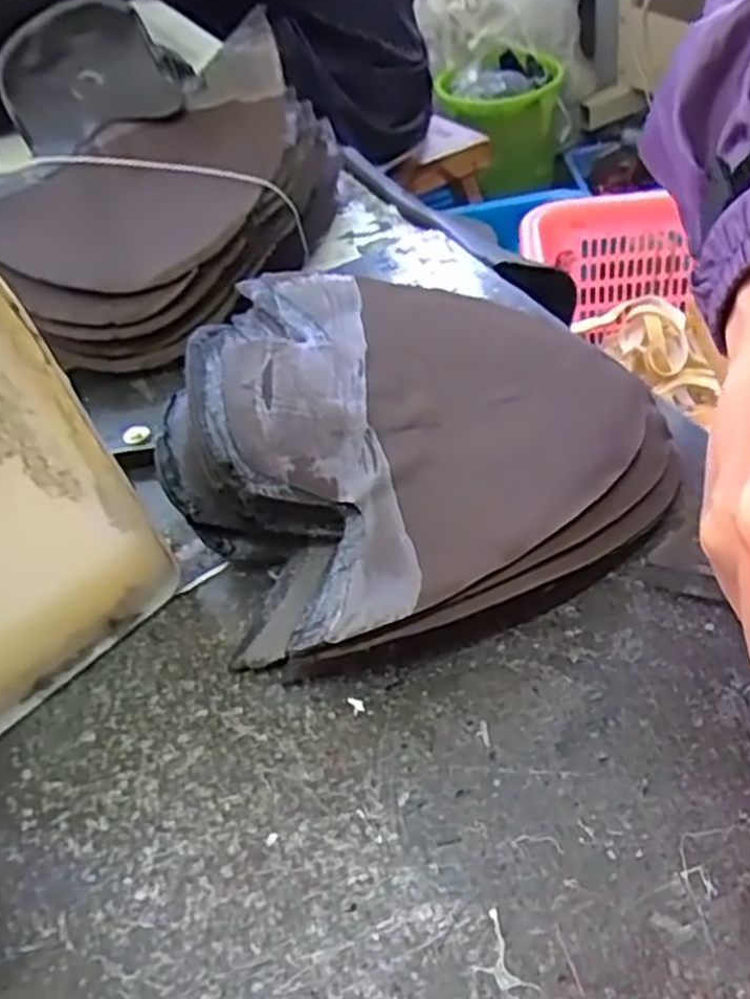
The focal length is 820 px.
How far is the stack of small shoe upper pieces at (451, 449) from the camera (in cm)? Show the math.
Edge pixels: (158, 472), (683, 472)
Physical size ~ 21.8 cm
Apparent size = 683 - 158 = 525 px
Distance = focal length * physical size / apparent size = 820 * 21.8 / 525 = 34.0 cm
